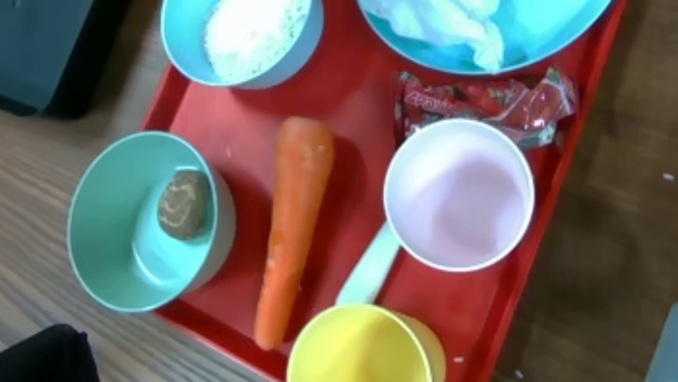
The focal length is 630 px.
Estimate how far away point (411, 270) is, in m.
0.397
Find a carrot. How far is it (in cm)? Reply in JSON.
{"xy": [305, 140], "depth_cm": 39.8}
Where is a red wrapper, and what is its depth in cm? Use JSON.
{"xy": [520, 109], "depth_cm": 37.0}
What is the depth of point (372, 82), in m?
0.436
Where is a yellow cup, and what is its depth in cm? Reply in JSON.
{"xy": [365, 371], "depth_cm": 37.5}
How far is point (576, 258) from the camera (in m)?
0.372
